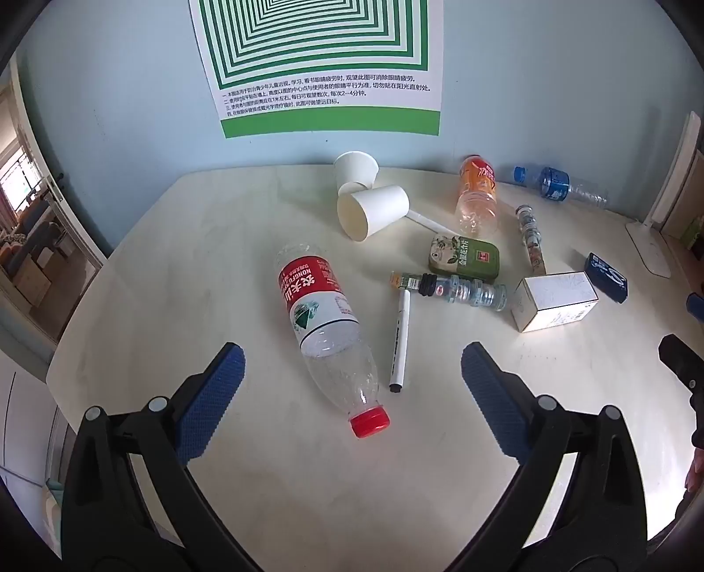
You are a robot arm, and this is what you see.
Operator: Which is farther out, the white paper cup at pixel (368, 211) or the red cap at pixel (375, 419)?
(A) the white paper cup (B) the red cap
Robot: A
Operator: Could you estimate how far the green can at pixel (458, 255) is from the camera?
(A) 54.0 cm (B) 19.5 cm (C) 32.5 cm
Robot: C
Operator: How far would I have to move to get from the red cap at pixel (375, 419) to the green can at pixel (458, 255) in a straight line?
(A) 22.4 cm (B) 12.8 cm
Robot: A
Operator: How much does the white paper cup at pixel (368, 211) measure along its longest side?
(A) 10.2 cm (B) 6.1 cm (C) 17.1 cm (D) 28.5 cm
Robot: A
